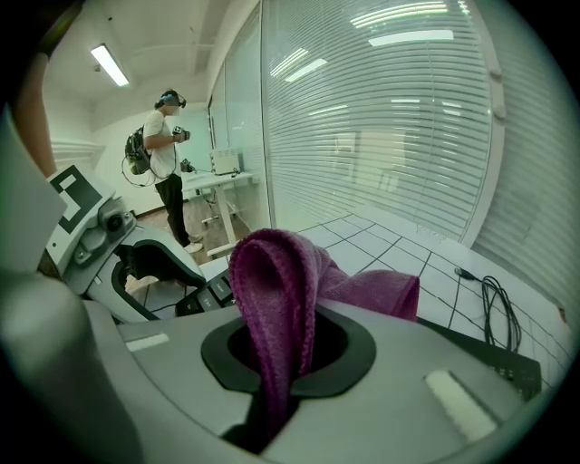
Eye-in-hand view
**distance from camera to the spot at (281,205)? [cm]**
That's 96.8 centimeters.

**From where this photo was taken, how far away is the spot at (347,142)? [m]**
About 0.426 meters from the camera.

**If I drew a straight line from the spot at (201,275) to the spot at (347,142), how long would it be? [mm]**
I get 560 millimeters.

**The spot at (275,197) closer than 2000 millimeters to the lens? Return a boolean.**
true

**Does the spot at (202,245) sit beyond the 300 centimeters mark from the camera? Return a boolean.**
false

